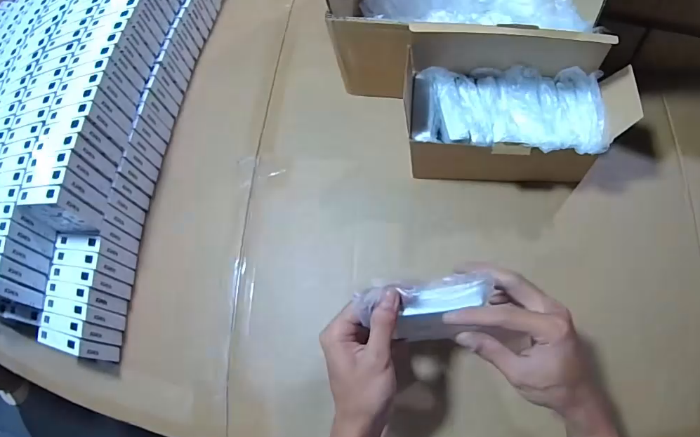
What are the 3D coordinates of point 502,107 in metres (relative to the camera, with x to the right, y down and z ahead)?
(0.164, -0.120, 0.437)

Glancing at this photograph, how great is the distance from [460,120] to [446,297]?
0.637 ft

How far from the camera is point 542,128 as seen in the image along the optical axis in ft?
1.371

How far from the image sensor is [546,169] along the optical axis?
1.612ft

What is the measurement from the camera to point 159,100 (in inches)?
22.89

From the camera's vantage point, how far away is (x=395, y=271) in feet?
1.649

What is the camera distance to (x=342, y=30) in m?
0.459

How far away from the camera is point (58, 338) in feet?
1.458

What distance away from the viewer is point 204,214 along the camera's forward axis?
0.578m

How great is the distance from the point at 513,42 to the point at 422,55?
0.103 meters

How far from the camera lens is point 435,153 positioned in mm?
492

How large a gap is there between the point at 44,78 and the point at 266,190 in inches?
14.91

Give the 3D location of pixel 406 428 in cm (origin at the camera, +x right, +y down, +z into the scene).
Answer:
(5.3, 23.1, 43.3)

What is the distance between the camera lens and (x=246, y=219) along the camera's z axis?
1.850 ft

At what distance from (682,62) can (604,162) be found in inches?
9.54

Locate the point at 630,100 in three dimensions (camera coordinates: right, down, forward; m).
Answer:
(0.289, -0.120, 0.370)
